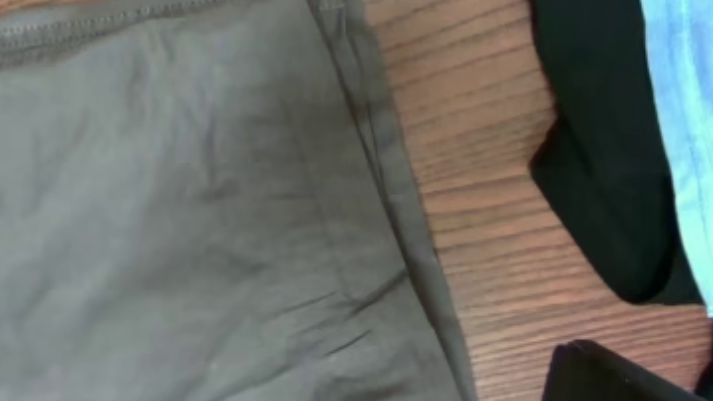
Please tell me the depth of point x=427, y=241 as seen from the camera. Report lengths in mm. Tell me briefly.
317 mm from the camera.
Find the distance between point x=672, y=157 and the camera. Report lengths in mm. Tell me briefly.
Depth: 291 mm.
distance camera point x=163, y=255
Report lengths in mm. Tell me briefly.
Estimated at 314 mm.
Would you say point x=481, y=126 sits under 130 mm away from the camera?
no
